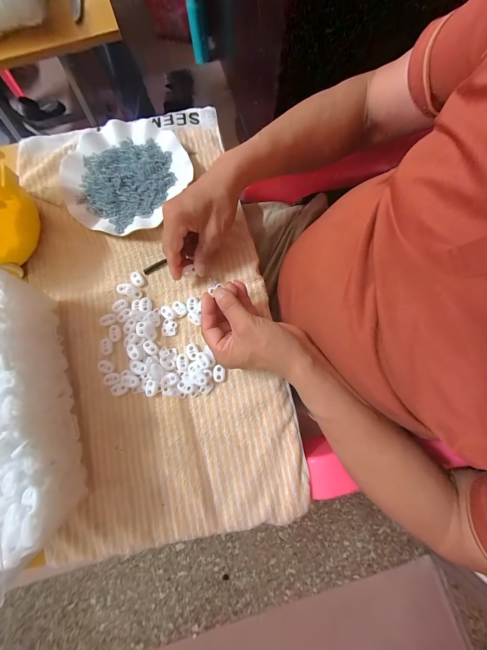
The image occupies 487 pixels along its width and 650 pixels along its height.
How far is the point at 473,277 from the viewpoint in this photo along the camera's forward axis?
185 mm

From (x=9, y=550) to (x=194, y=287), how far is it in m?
0.300

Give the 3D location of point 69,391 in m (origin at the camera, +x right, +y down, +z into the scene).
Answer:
(-0.212, 0.080, 0.302)

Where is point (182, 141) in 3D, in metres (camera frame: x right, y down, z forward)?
(-0.097, -0.292, 0.393)

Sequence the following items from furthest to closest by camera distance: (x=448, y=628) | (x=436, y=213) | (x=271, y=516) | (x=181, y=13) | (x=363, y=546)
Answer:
(x=181, y=13)
(x=448, y=628)
(x=363, y=546)
(x=271, y=516)
(x=436, y=213)

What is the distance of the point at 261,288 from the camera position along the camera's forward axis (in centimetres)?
34.4

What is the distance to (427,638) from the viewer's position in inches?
34.61

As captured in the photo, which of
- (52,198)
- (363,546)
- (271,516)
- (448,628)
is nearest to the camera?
(271,516)

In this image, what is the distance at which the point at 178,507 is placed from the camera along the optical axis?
0.977ft

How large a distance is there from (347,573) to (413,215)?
36.97 inches

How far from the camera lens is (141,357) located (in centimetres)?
32.0

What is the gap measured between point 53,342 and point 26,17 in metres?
0.575

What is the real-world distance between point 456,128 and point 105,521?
1.732ft

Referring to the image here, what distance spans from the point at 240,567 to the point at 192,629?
206 millimetres

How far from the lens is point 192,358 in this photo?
1.057ft

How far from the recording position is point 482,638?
588mm

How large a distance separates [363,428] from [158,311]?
28.6 cm

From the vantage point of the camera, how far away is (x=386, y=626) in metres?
0.893

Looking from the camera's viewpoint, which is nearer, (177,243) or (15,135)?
(177,243)

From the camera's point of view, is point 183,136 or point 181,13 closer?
point 183,136

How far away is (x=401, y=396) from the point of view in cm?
23.3

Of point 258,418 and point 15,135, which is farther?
point 15,135

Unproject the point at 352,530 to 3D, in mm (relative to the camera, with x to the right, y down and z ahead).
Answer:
(313, 588, 708)
